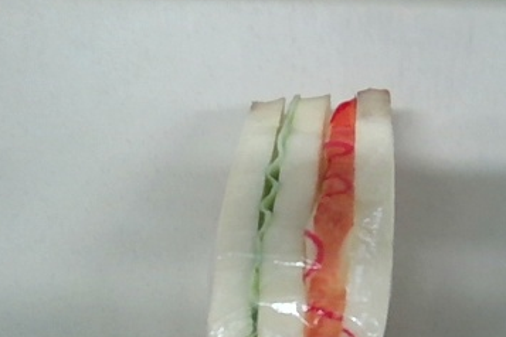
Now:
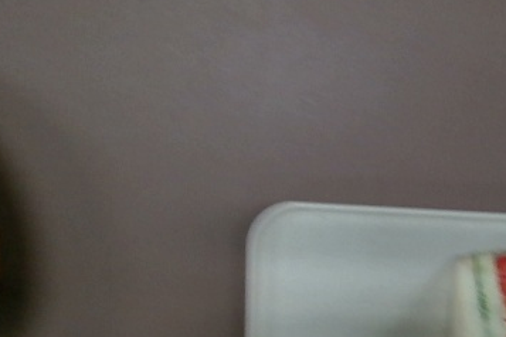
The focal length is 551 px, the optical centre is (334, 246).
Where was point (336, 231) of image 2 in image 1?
[15, 26]
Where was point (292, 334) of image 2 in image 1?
out of view
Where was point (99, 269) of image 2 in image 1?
out of view
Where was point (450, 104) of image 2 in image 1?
out of view
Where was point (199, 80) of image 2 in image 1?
out of view
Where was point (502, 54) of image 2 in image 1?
out of view
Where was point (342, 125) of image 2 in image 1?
out of view
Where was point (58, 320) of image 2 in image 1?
out of view
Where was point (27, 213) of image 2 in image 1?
out of view
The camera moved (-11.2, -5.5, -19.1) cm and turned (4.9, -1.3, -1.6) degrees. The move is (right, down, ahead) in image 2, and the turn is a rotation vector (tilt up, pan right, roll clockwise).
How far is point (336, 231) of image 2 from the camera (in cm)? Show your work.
In image 1: (15, 26)
Lens distortion: small
Corrected for the turn = (15, 26) rotated by (-4.9, 1.3, 1.6) degrees = (46, 73)
Parallax in x = 46 − 336 = -290 px
Pixels from centre = 46 − 334 = -288 px
Depth = (focal length × move right − pixels from centre × move ahead) ÷ parallax = (551 × (-11.2) − (-288) × (-19.1)) ÷ (-290) = (-6171.2 − 5500.8) ÷ (-290) = -11672 ÷ (-290) = 40.2 cm
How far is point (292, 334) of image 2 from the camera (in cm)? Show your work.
In image 1: out of view, so can't triangulate
Depth ≈ 41.8 cm
